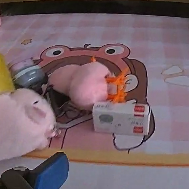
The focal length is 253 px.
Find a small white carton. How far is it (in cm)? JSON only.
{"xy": [121, 120], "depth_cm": 25.0}
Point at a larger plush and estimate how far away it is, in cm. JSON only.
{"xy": [1, 130], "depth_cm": 20.0}
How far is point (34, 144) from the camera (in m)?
0.22
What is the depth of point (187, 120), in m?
0.28
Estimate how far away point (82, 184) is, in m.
0.22
